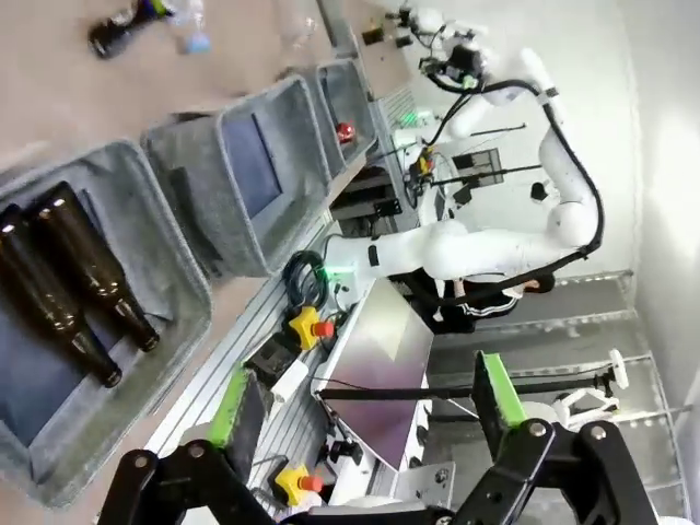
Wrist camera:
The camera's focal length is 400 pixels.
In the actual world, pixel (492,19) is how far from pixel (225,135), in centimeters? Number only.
294.2
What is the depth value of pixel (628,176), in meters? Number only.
2.777
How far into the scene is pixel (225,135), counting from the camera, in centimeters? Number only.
56.3
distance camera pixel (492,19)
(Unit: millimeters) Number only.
2538
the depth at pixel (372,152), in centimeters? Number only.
202.3
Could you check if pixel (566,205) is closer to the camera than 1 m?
Yes
